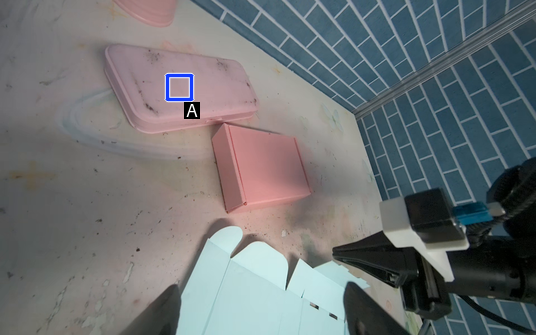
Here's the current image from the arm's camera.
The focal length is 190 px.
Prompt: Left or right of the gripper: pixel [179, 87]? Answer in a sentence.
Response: With the gripper as reference, pixel [179, 87] sits to the left.

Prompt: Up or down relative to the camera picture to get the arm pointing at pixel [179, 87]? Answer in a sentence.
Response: For the fingers to point right at pixel [179, 87], the wrist-cam view says move up.

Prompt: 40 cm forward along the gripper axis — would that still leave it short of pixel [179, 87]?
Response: No

